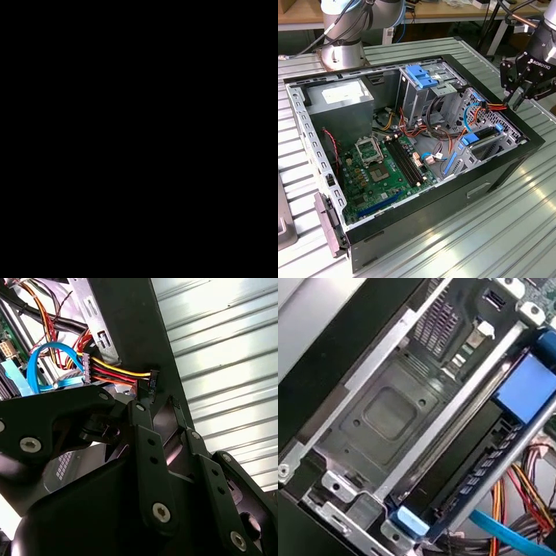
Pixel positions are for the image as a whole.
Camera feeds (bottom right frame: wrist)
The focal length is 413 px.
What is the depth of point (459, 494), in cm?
19.9
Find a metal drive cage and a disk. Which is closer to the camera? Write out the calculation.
Metal drive cage: at (390, 418), depth ≈ 34.7 cm
Disk: at (461, 479), depth ≈ 19.6 cm
Comparison: 19.6 < 34.7
Closer to the camera: disk
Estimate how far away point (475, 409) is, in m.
0.197
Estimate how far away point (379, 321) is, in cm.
17.5
